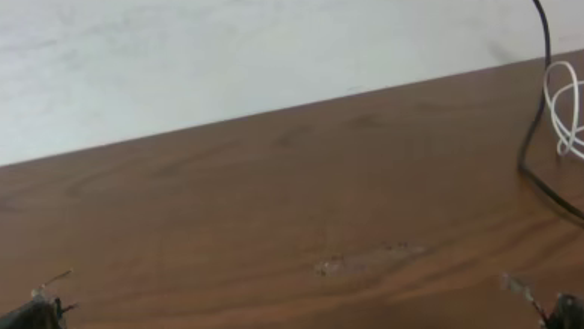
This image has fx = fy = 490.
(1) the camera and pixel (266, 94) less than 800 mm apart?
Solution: Yes.
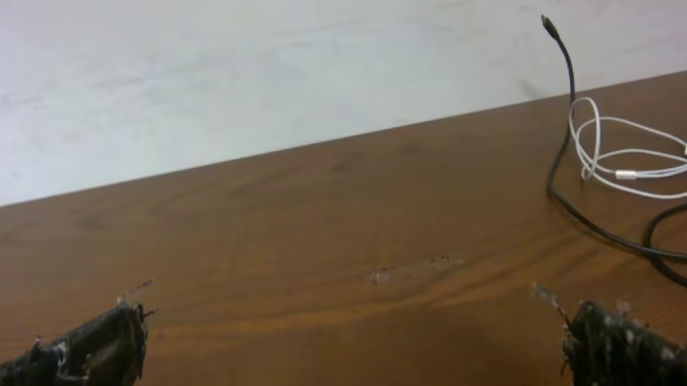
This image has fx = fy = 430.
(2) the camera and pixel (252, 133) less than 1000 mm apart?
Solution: Yes.
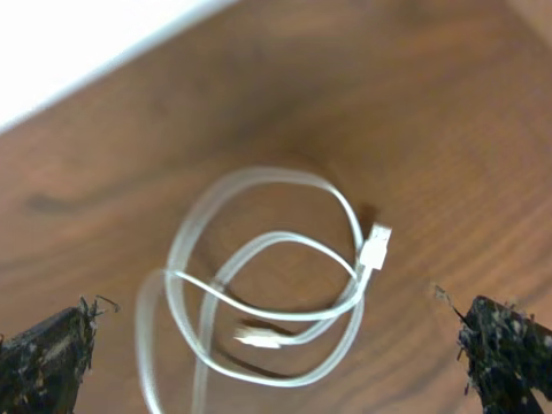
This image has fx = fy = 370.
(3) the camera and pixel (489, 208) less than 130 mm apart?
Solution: No.
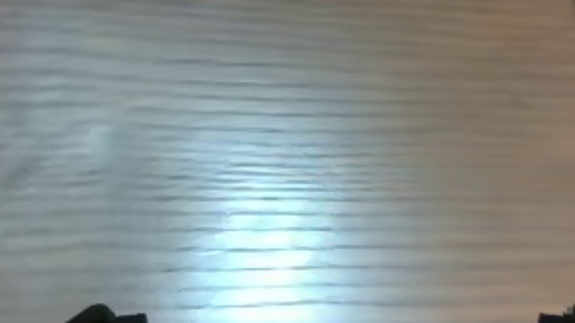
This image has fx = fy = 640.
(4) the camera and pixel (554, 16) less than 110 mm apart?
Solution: No.
